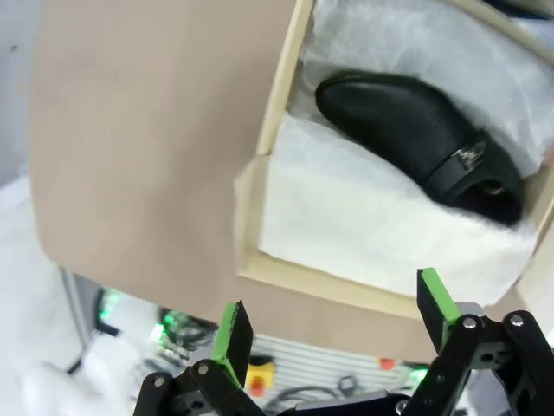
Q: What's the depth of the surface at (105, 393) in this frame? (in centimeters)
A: ~47.9 cm.
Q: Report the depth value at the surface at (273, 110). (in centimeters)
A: ~26.2 cm.
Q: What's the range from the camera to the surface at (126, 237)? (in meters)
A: ~0.495 m.
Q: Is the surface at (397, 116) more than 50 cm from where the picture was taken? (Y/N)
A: N.
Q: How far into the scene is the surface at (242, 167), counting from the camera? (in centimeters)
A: ~41.6 cm.
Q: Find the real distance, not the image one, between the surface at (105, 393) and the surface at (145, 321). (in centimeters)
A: ~21.2 cm.
